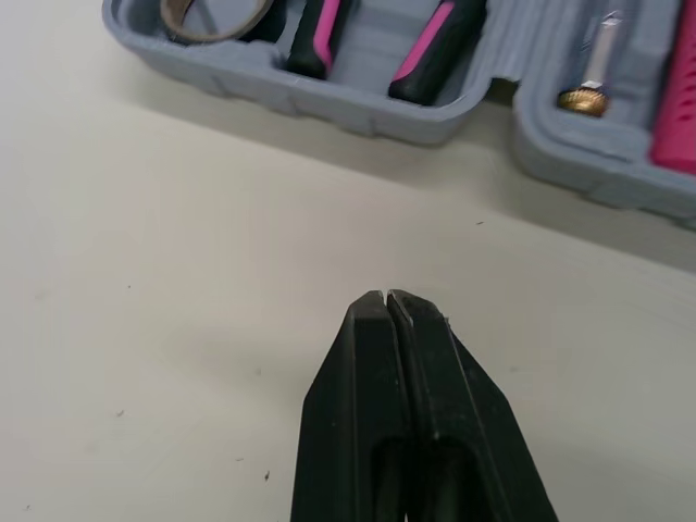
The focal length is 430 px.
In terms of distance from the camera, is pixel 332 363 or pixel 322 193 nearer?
pixel 332 363

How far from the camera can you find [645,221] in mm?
123

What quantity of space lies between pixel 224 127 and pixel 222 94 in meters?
0.011

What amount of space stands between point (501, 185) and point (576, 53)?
4.3 cm

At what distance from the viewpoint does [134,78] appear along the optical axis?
15.0 cm

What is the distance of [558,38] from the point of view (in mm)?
119

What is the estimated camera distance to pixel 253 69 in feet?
0.406

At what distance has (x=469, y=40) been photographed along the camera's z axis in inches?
5.03

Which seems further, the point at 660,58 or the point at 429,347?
the point at 660,58

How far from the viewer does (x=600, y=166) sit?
0.109 meters

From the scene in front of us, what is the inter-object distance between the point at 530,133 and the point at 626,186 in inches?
1.15

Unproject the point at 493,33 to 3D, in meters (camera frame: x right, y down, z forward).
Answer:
(0.041, -0.065, 0.121)

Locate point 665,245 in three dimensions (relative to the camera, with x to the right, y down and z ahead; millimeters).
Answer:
(90, -5, 121)

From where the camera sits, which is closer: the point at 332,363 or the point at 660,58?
the point at 332,363

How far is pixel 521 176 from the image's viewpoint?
129 millimetres

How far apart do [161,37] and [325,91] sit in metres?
0.066

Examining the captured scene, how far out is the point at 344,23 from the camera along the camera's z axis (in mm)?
137

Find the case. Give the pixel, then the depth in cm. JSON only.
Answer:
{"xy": [359, 109], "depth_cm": 12.1}
